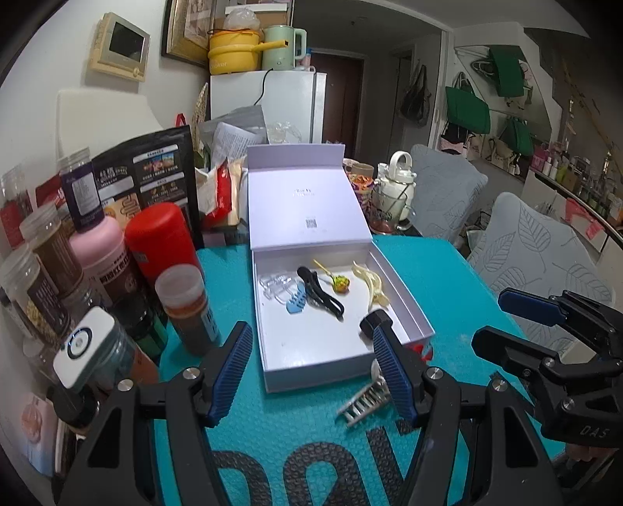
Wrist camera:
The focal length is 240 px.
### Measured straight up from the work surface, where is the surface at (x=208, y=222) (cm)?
5.9 centimetres

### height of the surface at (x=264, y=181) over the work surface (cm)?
11.3 centimetres

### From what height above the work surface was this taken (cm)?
29.0 centimetres

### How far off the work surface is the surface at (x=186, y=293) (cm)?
11.2 centimetres

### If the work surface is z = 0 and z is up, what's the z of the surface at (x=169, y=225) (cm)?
13.5 centimetres

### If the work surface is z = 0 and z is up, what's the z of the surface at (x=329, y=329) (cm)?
0.0 centimetres

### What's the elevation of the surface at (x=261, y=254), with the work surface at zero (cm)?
4.4 centimetres

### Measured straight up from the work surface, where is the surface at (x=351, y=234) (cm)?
5.9 centimetres

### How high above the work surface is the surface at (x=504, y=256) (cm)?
3.2 centimetres

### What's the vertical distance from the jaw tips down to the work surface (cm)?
18.0 centimetres

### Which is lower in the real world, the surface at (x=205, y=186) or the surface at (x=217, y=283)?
the surface at (x=217, y=283)

